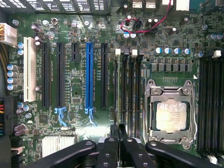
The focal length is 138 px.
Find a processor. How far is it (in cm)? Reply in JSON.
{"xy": [171, 117], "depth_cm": 19.6}
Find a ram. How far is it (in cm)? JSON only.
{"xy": [118, 87], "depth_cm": 19.6}
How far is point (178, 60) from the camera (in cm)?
20.1
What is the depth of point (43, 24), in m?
0.195
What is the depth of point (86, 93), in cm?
19.2
